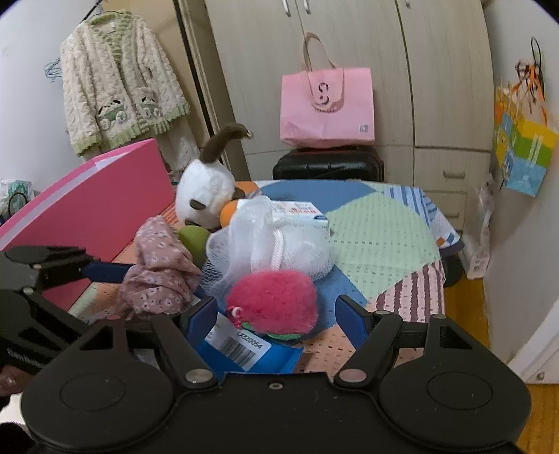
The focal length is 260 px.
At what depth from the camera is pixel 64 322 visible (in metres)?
0.098

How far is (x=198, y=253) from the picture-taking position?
0.227 meters

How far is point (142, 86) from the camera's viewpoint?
867 millimetres

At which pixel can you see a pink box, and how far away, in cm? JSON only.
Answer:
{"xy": [91, 209], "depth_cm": 25.6}

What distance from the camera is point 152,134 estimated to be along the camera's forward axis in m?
0.972

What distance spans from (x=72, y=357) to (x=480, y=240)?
1.122m

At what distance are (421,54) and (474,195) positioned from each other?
0.564 metres

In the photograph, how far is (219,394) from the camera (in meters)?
0.050

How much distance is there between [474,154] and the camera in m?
0.738

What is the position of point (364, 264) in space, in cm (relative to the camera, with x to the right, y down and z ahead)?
(7.3, 1.8, 20.5)

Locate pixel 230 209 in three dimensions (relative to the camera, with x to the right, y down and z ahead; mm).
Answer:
(-44, -33, 252)

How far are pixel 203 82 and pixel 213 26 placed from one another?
1.020ft

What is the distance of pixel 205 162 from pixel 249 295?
0.535 feet

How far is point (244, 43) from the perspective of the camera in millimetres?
761

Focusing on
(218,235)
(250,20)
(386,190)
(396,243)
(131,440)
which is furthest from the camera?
(250,20)

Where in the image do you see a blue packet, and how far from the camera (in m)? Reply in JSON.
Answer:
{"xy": [244, 352], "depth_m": 0.136}

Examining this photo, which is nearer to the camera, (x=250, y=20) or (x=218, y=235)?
(x=218, y=235)

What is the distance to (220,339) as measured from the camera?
0.148 meters

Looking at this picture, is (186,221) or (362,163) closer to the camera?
(186,221)
